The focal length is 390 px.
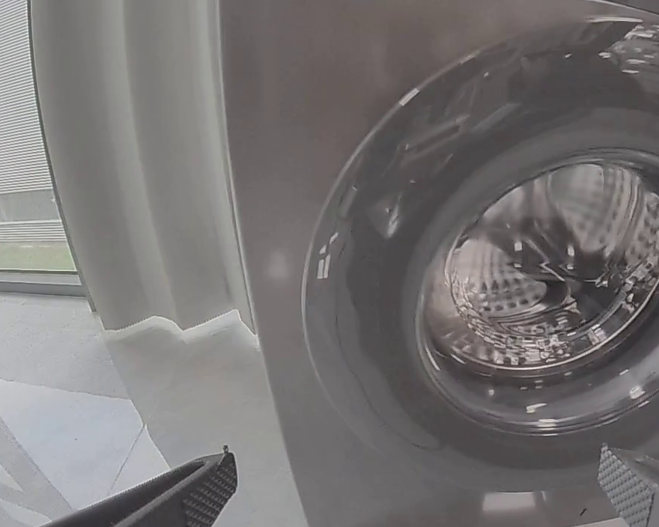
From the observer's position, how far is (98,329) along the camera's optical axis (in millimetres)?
1130

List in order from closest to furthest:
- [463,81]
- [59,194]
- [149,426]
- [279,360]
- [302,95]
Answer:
1. [463,81]
2. [302,95]
3. [279,360]
4. [149,426]
5. [59,194]

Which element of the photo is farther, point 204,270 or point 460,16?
point 204,270

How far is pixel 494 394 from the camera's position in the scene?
39.4cm

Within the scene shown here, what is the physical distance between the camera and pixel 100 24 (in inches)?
28.83

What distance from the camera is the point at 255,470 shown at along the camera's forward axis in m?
0.696

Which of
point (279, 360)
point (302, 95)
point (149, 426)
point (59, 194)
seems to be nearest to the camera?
point (302, 95)

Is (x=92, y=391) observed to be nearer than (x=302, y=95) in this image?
No

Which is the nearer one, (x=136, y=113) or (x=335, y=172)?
(x=335, y=172)

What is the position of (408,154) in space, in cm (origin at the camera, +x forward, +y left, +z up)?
(23.7, -4.8, 6.9)

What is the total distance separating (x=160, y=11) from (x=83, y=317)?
3.073 feet

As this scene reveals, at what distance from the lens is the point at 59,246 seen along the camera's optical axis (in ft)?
4.430

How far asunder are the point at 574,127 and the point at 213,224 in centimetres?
88.0

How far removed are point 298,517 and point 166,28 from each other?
0.981m

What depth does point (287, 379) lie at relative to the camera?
38.9 cm

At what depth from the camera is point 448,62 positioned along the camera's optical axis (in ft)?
0.762

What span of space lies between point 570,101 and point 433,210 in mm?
121

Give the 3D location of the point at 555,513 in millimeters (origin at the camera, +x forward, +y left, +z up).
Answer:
(464, -326, -388)

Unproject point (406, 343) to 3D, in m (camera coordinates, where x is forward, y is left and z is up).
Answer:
(0.319, -0.063, -0.067)

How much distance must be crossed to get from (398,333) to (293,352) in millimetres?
109

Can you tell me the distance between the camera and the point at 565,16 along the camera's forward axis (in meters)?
0.199

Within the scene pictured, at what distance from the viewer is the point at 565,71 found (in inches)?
8.16

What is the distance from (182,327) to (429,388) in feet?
2.852
